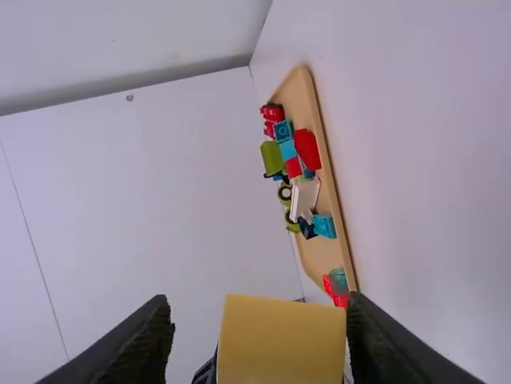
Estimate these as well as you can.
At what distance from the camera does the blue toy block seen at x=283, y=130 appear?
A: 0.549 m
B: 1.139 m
A
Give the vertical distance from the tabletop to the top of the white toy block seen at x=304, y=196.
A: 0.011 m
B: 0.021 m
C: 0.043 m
C
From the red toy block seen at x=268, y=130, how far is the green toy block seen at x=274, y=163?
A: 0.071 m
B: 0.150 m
A
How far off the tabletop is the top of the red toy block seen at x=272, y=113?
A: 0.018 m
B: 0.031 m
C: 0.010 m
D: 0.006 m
B
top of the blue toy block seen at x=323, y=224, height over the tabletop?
0.026 m
